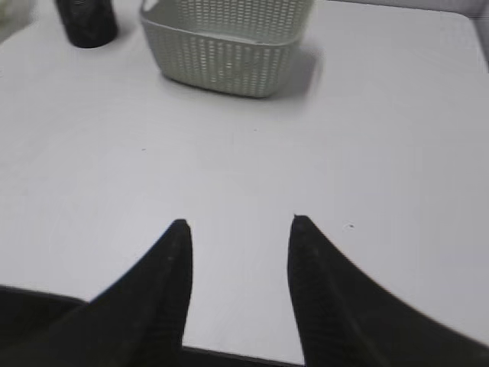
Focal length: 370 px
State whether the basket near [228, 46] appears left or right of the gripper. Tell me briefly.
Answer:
The lateral correction needed for the basket near [228, 46] is to the left.
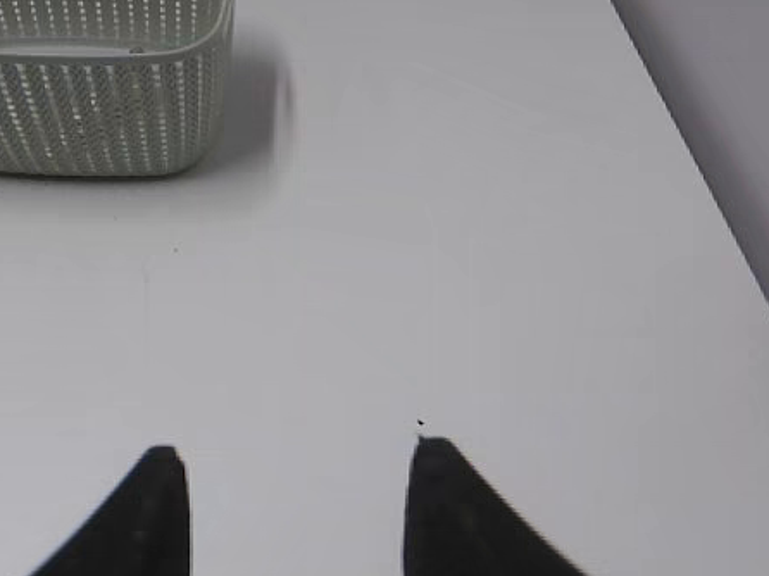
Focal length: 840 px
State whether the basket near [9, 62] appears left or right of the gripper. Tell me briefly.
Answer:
The lateral correction needed for the basket near [9, 62] is to the left.
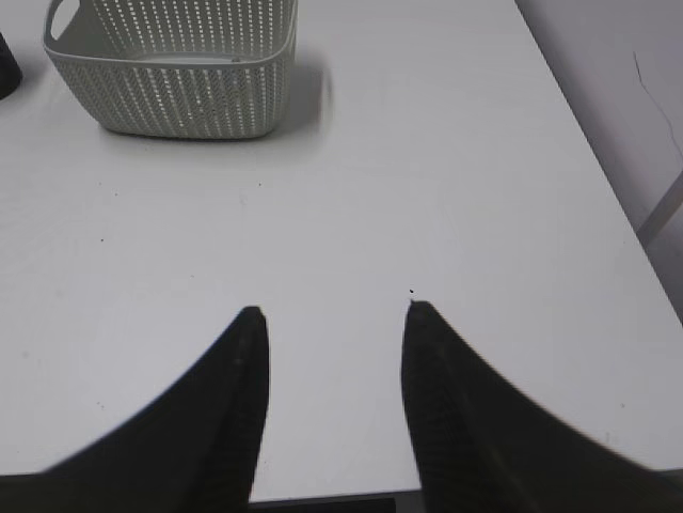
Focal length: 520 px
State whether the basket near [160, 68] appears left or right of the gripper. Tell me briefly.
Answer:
The lateral correction needed for the basket near [160, 68] is to the left.
